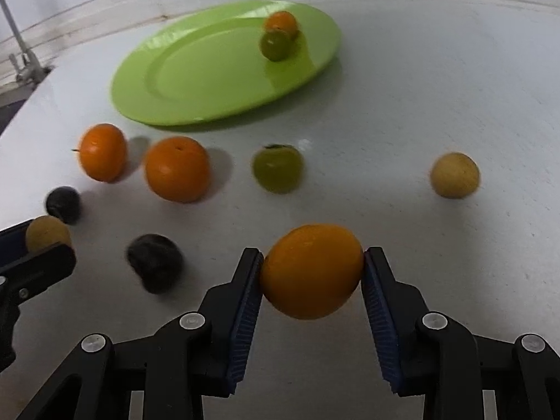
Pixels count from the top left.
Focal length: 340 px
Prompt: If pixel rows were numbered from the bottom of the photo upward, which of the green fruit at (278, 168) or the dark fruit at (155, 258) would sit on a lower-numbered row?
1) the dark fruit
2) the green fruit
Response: 1

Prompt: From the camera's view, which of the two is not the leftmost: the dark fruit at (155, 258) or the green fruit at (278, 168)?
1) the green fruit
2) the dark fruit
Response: 1

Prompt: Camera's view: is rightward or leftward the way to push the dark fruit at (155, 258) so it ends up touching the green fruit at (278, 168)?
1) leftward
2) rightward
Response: 2

